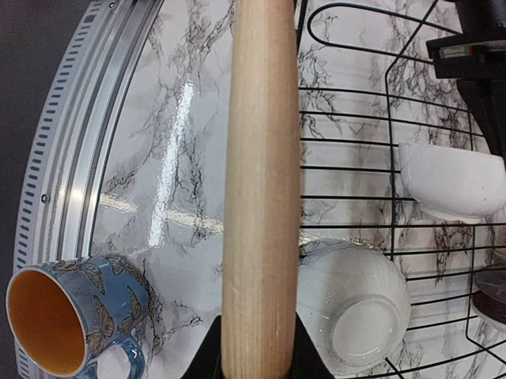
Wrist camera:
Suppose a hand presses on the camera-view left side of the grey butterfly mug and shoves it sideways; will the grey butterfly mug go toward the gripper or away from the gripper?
Toward the gripper

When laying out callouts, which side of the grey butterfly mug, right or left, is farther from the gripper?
Left

